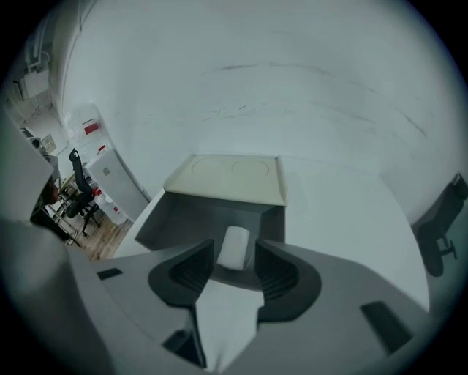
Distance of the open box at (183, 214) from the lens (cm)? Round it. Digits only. 22
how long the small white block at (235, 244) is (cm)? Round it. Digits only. 6
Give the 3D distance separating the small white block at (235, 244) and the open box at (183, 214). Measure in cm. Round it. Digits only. 14
